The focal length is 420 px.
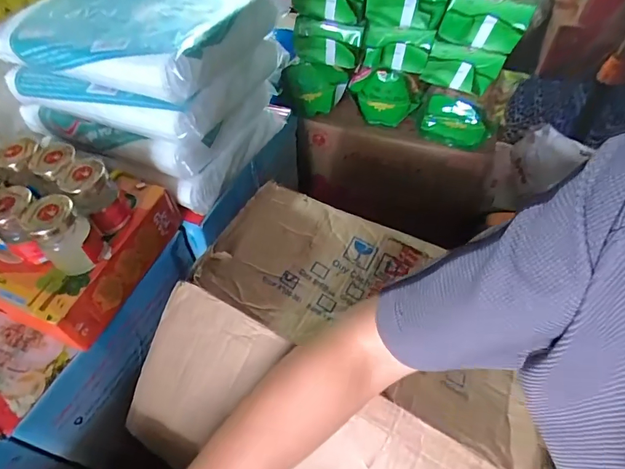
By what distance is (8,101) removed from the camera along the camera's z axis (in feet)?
1.760

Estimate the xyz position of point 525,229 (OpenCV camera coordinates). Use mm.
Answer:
(124, -3, 257)

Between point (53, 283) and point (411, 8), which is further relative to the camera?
point (411, 8)

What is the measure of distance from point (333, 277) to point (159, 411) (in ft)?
0.812

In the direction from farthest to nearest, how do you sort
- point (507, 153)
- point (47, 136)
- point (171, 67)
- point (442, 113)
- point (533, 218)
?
point (507, 153), point (442, 113), point (47, 136), point (171, 67), point (533, 218)

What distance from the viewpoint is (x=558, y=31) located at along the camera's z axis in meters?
1.694

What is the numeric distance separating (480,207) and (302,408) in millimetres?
680

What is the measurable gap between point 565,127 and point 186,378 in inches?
66.70

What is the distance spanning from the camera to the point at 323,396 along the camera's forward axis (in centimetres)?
32.8

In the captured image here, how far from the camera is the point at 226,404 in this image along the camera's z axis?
432 millimetres

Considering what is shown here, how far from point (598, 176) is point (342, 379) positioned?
0.704ft

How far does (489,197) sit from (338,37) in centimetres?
43.5

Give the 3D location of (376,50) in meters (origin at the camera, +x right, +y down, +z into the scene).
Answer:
(0.098, -0.289, 0.666)

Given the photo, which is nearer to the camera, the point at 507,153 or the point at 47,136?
the point at 47,136

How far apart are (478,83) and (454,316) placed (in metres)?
0.516

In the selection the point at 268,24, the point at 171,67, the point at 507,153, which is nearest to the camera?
the point at 171,67

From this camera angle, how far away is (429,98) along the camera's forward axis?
70.8 centimetres

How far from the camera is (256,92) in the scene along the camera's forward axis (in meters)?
0.568

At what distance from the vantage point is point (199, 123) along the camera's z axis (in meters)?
0.457

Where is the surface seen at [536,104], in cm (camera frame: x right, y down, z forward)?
(85.8, -50.0, 169.2)

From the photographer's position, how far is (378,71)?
27.63 inches

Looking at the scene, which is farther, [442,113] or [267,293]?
[442,113]

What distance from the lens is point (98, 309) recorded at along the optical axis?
1.392 ft
